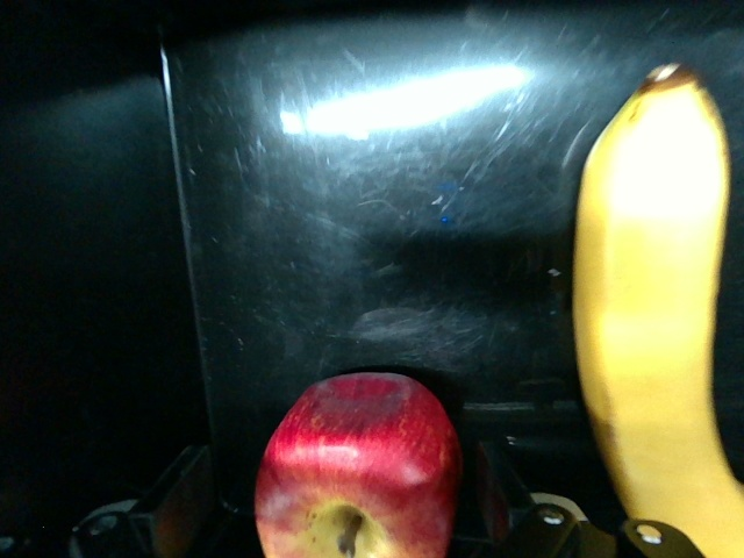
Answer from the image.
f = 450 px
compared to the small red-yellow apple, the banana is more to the right in this shot.
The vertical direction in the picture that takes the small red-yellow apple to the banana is up.
